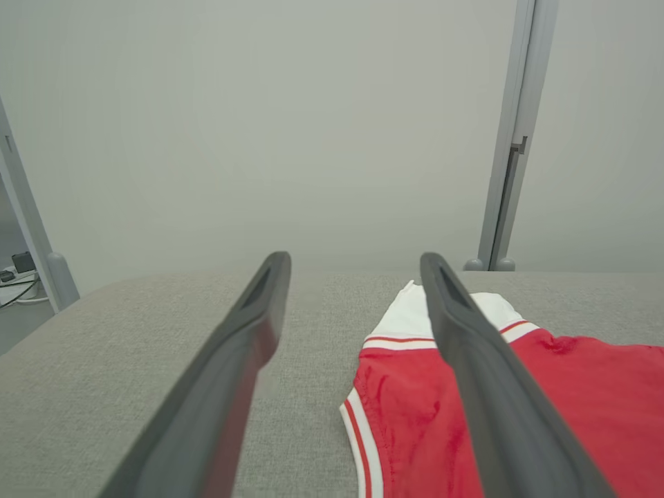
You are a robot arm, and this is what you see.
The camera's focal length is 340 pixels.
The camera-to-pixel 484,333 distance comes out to 72 millimeters.
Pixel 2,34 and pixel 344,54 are 654 millimeters apart.
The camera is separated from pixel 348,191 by 699 millimeters.
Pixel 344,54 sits 591 millimeters from the camera.
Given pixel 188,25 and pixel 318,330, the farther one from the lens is pixel 188,25.
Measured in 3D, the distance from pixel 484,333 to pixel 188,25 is 734 millimeters.
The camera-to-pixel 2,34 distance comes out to 646 millimeters.
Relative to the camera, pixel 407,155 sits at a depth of 652 millimeters.
